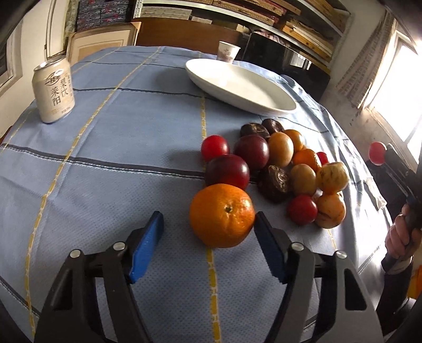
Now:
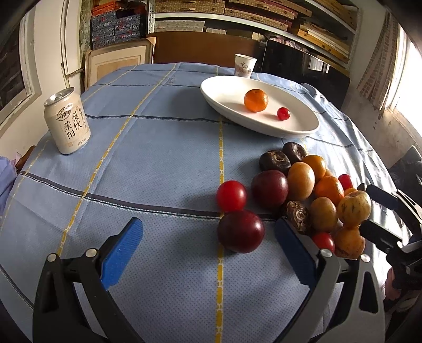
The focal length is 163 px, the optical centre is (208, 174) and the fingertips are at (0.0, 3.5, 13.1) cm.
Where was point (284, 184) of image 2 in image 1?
[265, 148]
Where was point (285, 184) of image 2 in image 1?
[266, 148]
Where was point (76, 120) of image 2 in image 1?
[64, 87]
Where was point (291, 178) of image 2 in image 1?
[271, 144]
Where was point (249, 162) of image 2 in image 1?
[230, 131]
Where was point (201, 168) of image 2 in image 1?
[184, 134]
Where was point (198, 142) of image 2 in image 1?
[182, 113]
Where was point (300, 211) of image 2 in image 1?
[282, 174]
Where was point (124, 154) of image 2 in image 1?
[108, 121]
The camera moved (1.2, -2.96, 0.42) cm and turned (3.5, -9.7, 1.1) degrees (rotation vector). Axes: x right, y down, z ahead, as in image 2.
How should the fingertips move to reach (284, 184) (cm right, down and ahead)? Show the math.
Same point in image 1: (265, 148)
Lens distortion: too large to triangulate
Depth ≈ 14.9 cm
Right of the camera ≈ 7.5 cm
Down from the camera ≈ 1.0 cm
Offset = (right, down, depth) - fingertips = (7.5, 1.0, 14.9) - (0.0, 3.5, 13.1) = (7.5, -2.5, 1.8) cm
Between the fingers? no
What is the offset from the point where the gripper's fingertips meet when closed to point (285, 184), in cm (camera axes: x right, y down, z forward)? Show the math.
Same point in image 1: (266, 148)
Lens distortion: too large to triangulate
Depth ≈ 15.1 cm
Right of the camera ≈ 7.8 cm
Down from the camera ≈ 1.1 cm
Offset = (right, down, depth) - fingertips = (7.8, 1.1, 15.1) - (0.0, 3.5, 13.1) = (7.8, -2.4, 2.0) cm
Between the fingers? no
